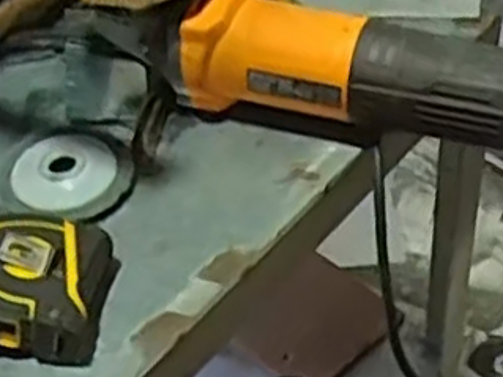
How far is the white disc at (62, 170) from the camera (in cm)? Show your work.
Endpoints: (6, 176), (135, 176)
Physical span ~ 7.5 cm
Span in pixels = 135 - 6 = 129 px
Focal length ~ 980 px
Depth = focal length * physical span / span in pixels = 980 * 7.5 / 129 = 57.0 cm
